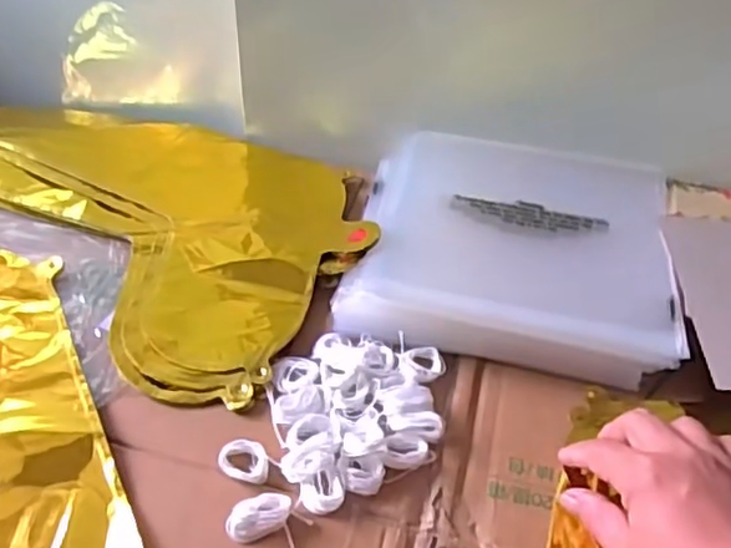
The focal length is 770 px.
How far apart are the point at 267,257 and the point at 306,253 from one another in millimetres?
30

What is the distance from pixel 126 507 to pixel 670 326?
1.171 ft

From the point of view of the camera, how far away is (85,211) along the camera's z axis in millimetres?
626

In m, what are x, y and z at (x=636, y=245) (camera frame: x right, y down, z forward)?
(0.200, -0.021, 0.582)

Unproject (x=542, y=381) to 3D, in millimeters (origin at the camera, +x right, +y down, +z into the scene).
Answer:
(117, 71, 517)

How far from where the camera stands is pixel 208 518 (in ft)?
1.415

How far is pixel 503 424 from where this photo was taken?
49.2 centimetres

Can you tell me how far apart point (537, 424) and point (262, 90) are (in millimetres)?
377

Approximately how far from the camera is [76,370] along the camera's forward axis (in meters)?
0.498

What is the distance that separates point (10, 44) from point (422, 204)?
1.864 feet

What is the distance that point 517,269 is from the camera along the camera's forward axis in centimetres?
55.2

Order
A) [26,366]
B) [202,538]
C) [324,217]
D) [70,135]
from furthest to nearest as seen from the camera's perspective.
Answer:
[70,135], [324,217], [26,366], [202,538]

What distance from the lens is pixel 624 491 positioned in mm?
396

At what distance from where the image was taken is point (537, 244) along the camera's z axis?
0.576 metres

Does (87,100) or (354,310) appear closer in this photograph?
(354,310)

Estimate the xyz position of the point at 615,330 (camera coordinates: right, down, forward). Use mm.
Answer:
(163, 37, 512)

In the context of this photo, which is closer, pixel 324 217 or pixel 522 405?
pixel 522 405

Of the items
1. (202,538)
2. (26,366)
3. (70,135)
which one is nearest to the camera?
(202,538)

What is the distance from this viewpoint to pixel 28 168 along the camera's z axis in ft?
2.152

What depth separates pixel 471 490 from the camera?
455mm

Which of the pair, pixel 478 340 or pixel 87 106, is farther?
pixel 87 106

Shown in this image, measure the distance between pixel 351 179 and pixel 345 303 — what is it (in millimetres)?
175

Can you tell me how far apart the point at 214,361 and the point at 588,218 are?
306 mm
